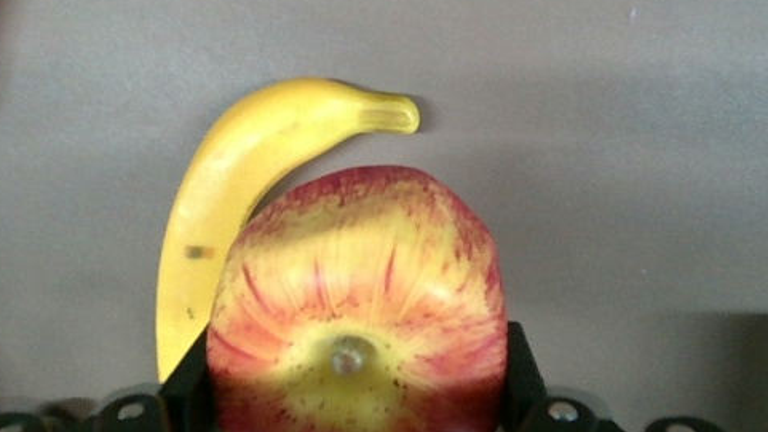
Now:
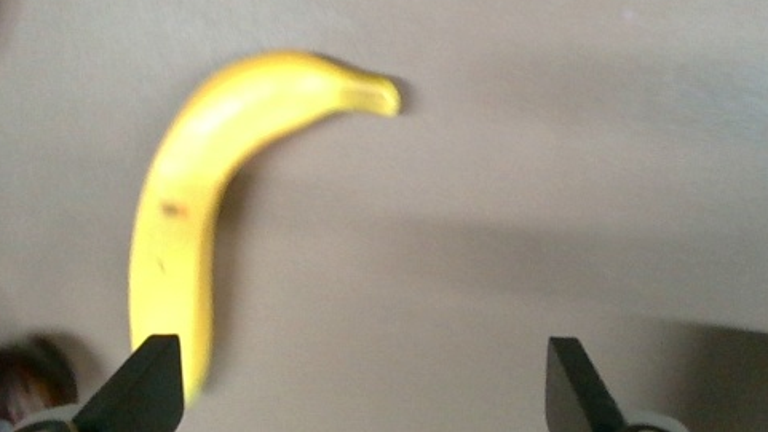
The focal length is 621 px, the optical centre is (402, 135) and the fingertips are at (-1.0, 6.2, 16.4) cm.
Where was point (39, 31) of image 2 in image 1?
[36, 82]
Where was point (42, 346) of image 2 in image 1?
[59, 415]
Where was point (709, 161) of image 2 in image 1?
[728, 152]
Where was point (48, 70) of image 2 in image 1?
[49, 123]
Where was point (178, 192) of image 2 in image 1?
[202, 232]
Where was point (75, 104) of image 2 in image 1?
[80, 155]
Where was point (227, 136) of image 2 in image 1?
[248, 170]
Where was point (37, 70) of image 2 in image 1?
[37, 124]
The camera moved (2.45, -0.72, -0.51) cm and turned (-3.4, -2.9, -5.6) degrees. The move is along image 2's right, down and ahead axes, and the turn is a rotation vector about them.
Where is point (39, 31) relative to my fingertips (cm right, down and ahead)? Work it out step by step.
In image 1: (36, 82)
Lens distortion: small
Corrected for the turn = (36, 82) rotated by (3.4, 2.9, 5.6) degrees = (83, 13)
Parallax in x = 83 - 39 = 44 px
Pixels from centre = 83 - 402 = -319 px
Depth = (focal length * move right - pixels from centre * move ahead) / parallax = (621 * 2.45 - (-319) * (-0.51)) / 44 = (1521.45 - 162.69) / 44 = 1358.76 / 44 = 30.9 cm
Right of the camera: about -18.3 cm
Down from the camera: about -5.3 cm
Offset = (right, down, depth) - fingertips = (-18.3, -5.3, 30.9) - (-1.0, 6.2, 16.4) = (-17.3, -11.5, 14.5) cm
Would closing now pinch that exact spot? no
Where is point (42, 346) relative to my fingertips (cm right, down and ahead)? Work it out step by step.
In image 1: (59, 415)
Lens distortion: small
Corrected for the turn = (59, 415) rotated by (3.4, 2.9, 5.6) degrees = (84, 334)
Parallax in x = 84 - 42 = 42 px
Pixels from centre = 84 - 402 = -318 px
Depth = (focal length * move right - pixels from centre * move ahead) / parallax = (621 * 2.45 - (-318) * (-0.51)) / 42 = (1521.45 - 162.18) / 42 = 1359.27 / 42 = 32.4 cm
Right of the camera: about -19.0 cm
Down from the camera: about 11.2 cm
Offset = (right, down, depth) - fingertips = (-19.0, 11.2, 32.4) - (-1.0, 6.2, 16.4) = (-18.0, 5.0, 16.0) cm
Would closing now pinch that exact spot? no
